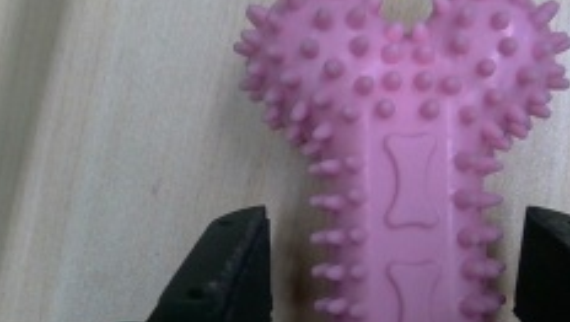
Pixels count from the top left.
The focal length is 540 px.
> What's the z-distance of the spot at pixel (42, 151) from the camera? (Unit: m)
It's about 0.12 meters away.
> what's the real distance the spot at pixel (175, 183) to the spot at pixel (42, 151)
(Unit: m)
roughly 0.03 meters
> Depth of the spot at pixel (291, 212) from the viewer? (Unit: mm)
Around 115 millimeters.
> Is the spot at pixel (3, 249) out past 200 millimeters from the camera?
no
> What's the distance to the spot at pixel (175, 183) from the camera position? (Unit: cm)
The depth is 12 centimeters.
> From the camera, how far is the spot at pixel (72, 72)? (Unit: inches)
That's 5 inches.
